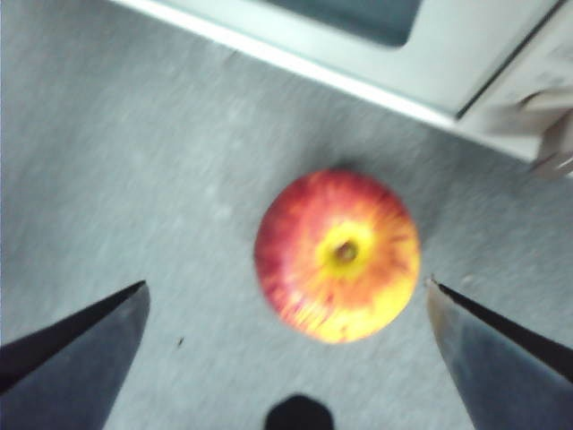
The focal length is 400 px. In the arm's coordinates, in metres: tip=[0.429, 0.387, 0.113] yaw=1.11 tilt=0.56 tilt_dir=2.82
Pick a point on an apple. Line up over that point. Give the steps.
Apple: at (337, 255)
Where the gripper would land: (297, 291)
Offset right in the picture ≈ 0.016 m
Offset up in the picture ≈ 0.015 m
Picture right, in the arm's axes = (cos(yaw), sin(yaw)) = (cos(1.11), sin(1.11)) = (0.445, 0.896)
Picture up, in the arm's axes = (-sin(yaw), cos(yaw)) = (-0.896, 0.445)
Move = offset right × picture right + offset up × picture up = 0.016 × (0.445, 0.896) + 0.015 × (-0.896, 0.445) = (-0.006, 0.021) m
Target = tip + move = (0.429, 0.387) + (-0.006, 0.021) = (0.423, 0.408) m
Distance to move = √((-0.006)² + 0.021²) = 0.022 m
Already lined up (within 0.02 m)? 0.022 ≥ 0.02, so no
